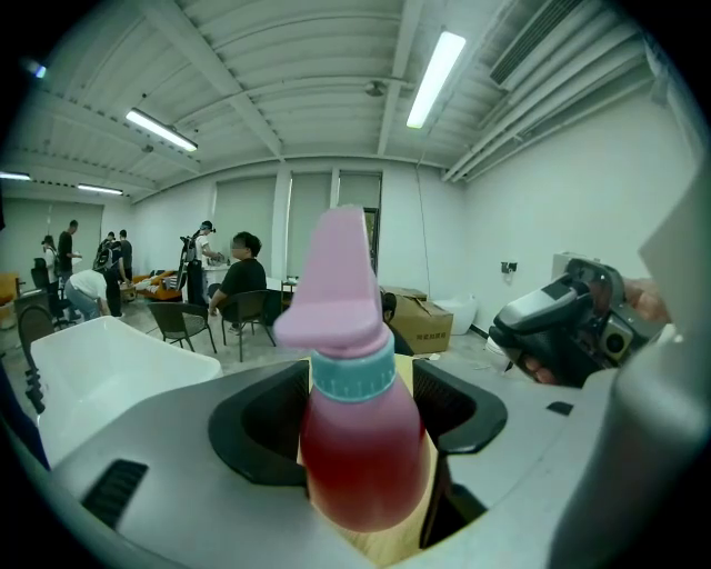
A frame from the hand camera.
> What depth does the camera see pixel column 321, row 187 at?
2.671 meters
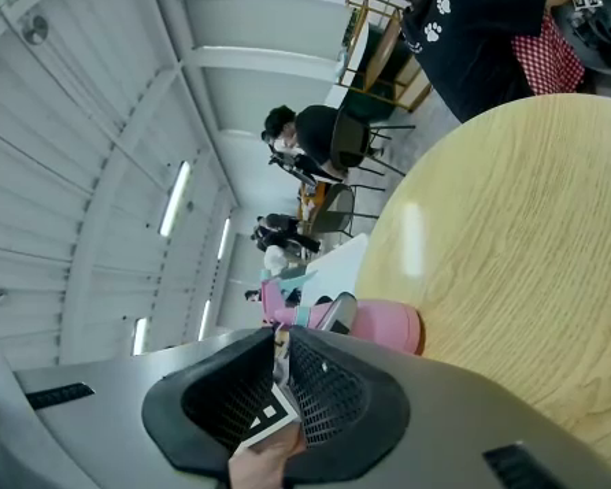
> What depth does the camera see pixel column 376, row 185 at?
2.054 meters
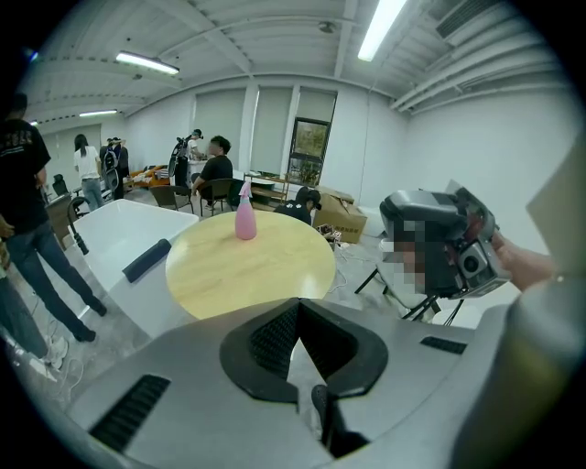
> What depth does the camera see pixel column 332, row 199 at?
1.726 meters
